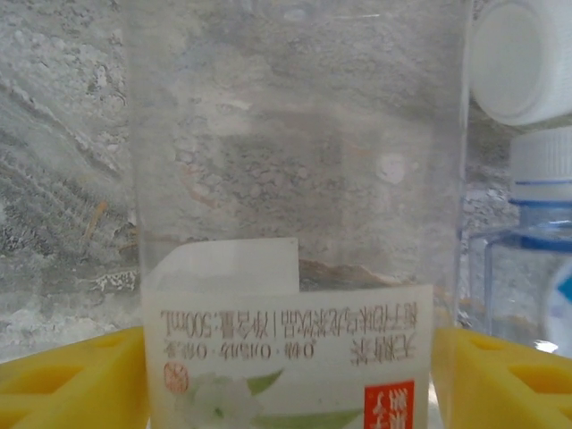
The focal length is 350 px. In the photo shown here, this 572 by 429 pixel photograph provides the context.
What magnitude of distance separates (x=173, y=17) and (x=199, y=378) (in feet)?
0.327

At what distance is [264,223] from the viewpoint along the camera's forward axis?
4.47 inches

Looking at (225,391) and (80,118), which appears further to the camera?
(80,118)

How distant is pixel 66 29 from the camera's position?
0.334ft

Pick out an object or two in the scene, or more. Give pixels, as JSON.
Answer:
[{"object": "clear bottle", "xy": [296, 179]}]

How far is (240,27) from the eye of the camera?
0.106 meters

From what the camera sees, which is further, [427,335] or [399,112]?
[399,112]

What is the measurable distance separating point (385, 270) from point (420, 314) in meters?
0.046

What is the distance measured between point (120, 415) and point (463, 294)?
0.360 ft

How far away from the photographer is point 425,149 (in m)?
0.115

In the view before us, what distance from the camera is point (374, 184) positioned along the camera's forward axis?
115mm

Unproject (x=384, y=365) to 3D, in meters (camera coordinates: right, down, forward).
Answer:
(0.019, 0.031, 0.071)

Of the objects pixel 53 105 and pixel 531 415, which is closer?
pixel 531 415

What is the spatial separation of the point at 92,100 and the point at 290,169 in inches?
2.49

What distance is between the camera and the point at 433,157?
11.6 cm

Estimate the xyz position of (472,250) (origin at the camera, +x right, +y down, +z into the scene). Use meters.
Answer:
(0.063, 0.012, 0.121)

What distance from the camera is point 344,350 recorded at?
7.0 centimetres

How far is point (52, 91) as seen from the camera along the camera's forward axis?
0.103m
